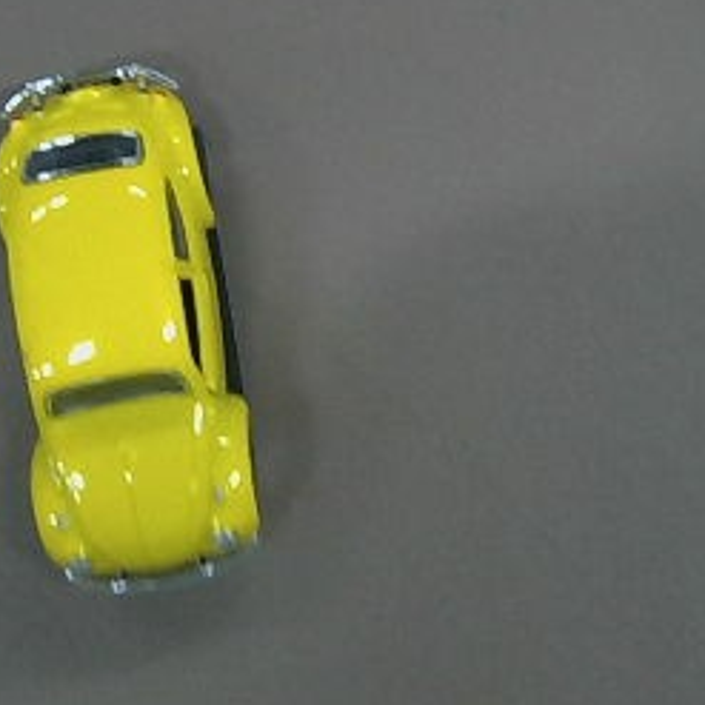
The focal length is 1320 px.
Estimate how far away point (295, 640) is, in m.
0.312
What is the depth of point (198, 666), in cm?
31.1
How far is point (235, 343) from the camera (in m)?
0.323
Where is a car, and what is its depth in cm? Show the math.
Position in the image: (141, 466)
Opposite edges: (93, 76), (156, 583)
Size in the image = sqrt((156 - 93)^2 + (583 - 76)^2) = 511 px
Actual size ≈ 11.8 cm
Distance = focal length * actual size / size in the image = 1320 * 11.8 / 511 = 30.5 cm
